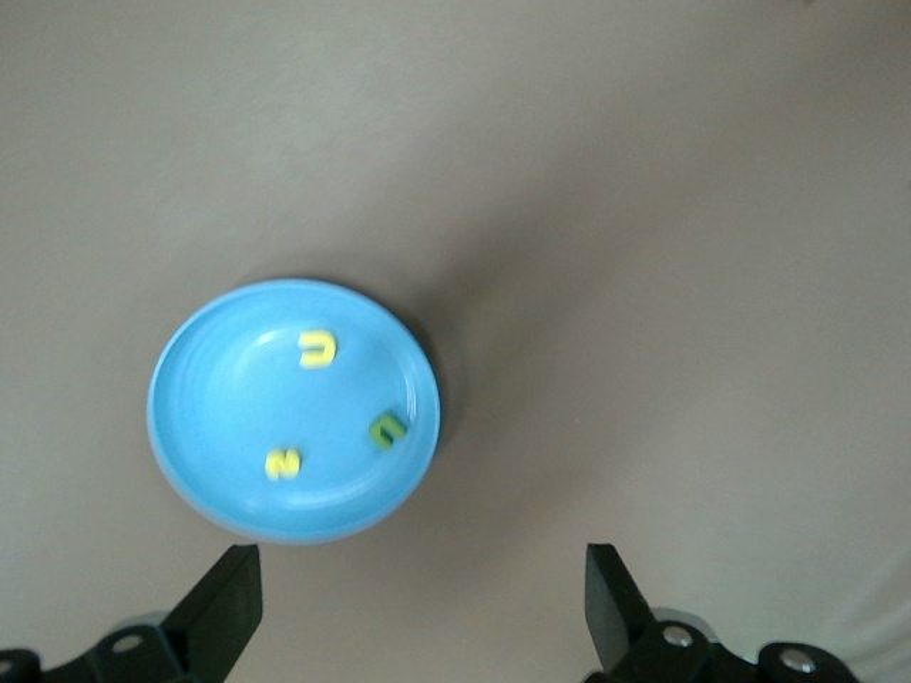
<question>Tell me the along-axis distance from the gripper's tips to the blue plate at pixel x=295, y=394. (Unit: millimeters) Tell me briefly.</question>
<answer>About 237 mm.</answer>
<question>Please give the horizontal and the vertical move that line up the jaws with the blue plate. (Unit: millimeters) Tell me briefly.</question>
<answer>Shift 109 mm to the left and 7 mm up.</answer>
